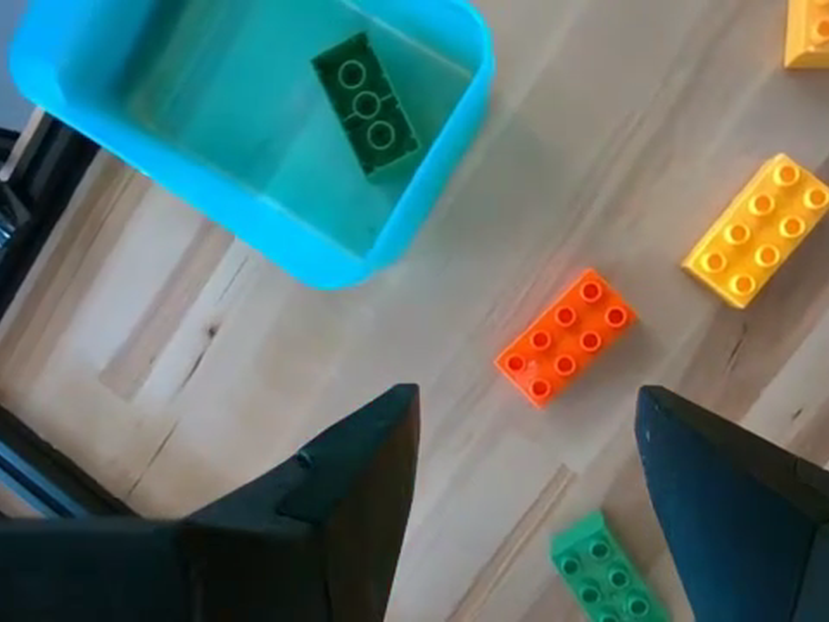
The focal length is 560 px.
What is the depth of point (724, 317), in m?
0.271
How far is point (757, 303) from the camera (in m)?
0.268
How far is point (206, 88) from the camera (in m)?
0.298
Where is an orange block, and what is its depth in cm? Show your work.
Pixel: (565, 334)
Endpoints: (518, 386), (614, 289)
Apparent size = √((614 - 518)² + (386 - 289)²) = 136 px
Real size ≈ 6.4 cm
Distance from the camera = focal length · real size / apparent size = 560 · 6.4 / 136 = 26.4 cm
